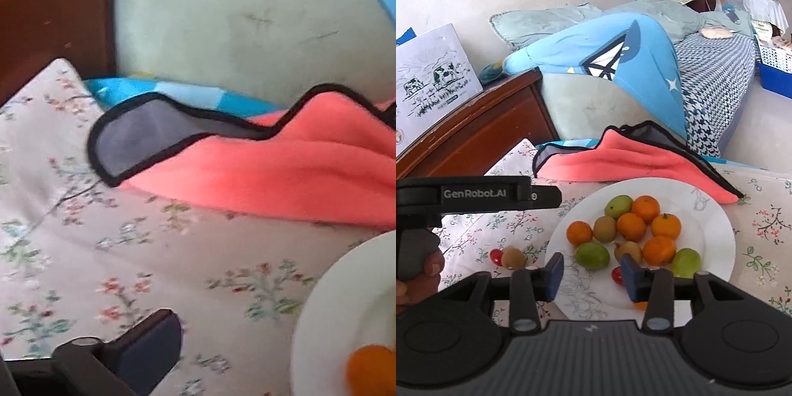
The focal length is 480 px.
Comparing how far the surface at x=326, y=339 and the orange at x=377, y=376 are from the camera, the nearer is the orange at x=377, y=376.
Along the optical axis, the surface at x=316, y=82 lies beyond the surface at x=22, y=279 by 102 mm.
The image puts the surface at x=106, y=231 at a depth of 292 mm.
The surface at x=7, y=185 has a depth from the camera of 294 mm.
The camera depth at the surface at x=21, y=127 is 311 mm.
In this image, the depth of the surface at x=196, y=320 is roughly 245 mm.
